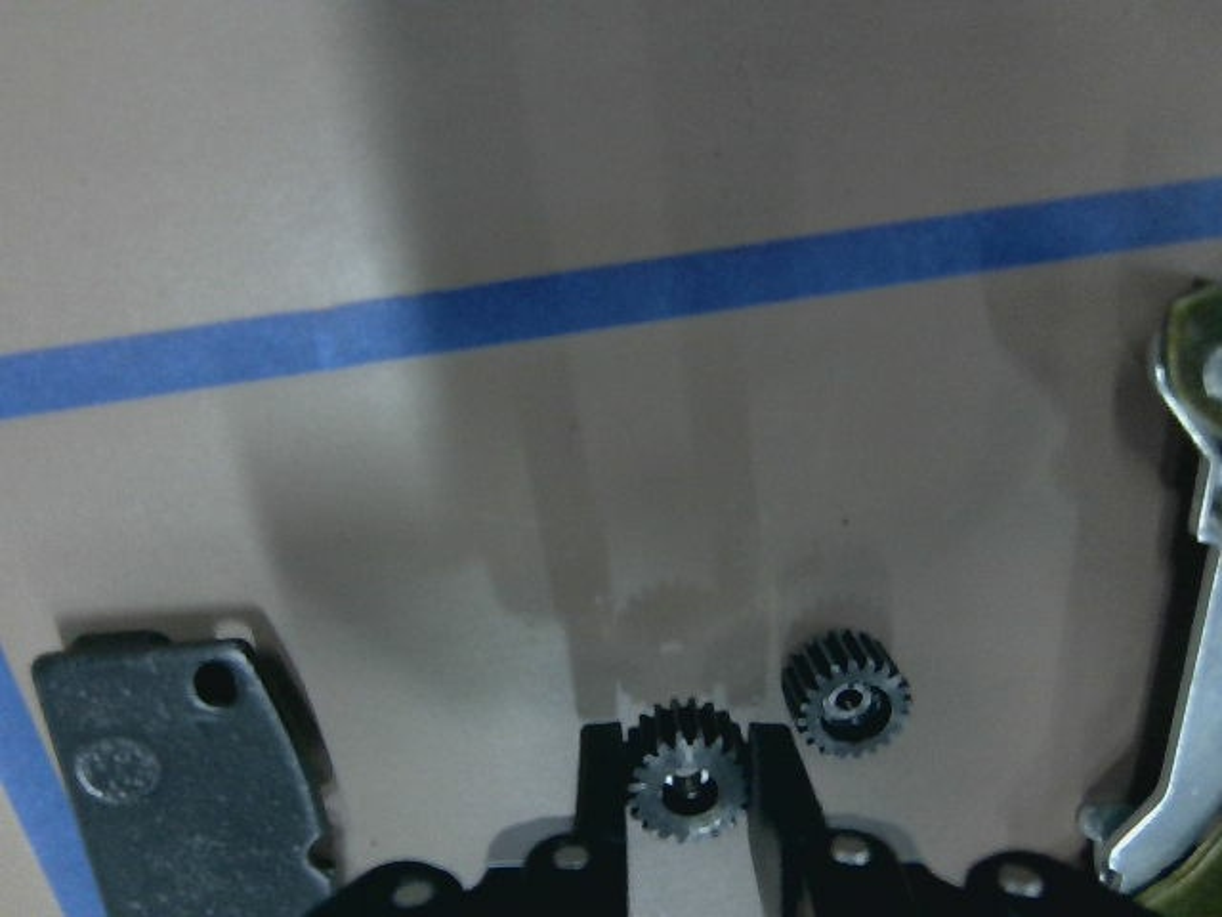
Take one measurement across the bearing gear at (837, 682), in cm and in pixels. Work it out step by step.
Real span ≈ 2.3 cm
Opposite edges: (811, 643), (879, 745)
Span in pixels = √((879 − 811)² + (745 − 643)²) = 123 px
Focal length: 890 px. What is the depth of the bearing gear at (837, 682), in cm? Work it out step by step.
Depth = focal length × real span ÷ span in pixels = 890 × 2.3 ÷ 123 = 16.6 cm
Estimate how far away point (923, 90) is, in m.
0.134
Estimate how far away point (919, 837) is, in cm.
18.5
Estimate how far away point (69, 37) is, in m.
0.122
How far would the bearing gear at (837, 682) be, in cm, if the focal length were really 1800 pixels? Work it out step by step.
Depth = focal length × real span ÷ span in pixels = 1800 × 2.3 ÷ 123 = 33.7 cm
